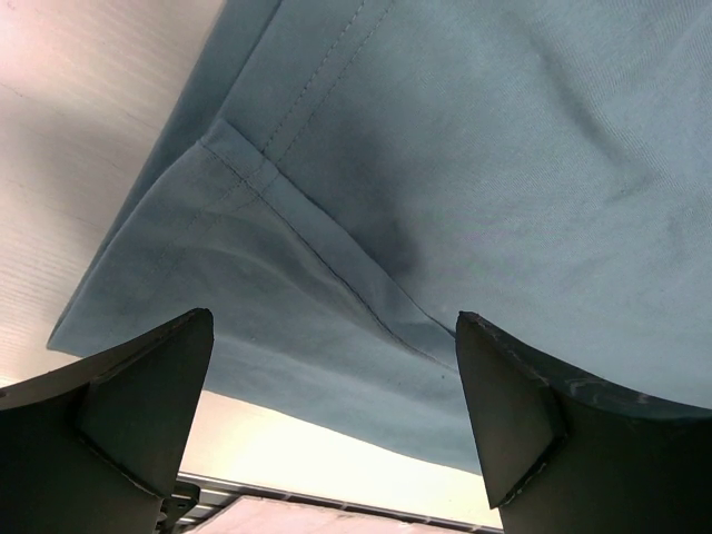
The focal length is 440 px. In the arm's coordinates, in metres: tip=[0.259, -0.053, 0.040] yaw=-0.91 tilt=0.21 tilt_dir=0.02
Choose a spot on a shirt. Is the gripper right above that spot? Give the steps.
Shirt: at (478, 145)
Spot straight below the gripper: (328, 294)
Gap right in the image ≈ 0.052 m
Gap up in the image ≈ 0.049 m
Image right, in the arm's axes = (cos(yaw), sin(yaw)) = (cos(-0.91), sin(-0.91)) = (0.614, -0.790)
Image up, in the arm's axes = (-sin(yaw), cos(yaw)) = (0.790, 0.614)
Move = gap right * image right + gap up * image up = 0.052 * (0.614, -0.790) + 0.049 * (0.790, 0.614) = (0.071, -0.011) m
Goal = tip + move = (0.259, -0.053) + (0.071, -0.011) = (0.330, -0.064) m
Length of the move = sqrt(0.071^2 + (-0.011)^2) = 0.072 m
Lined up (within 0.02 m)? 0.072 >= 0.02, so no
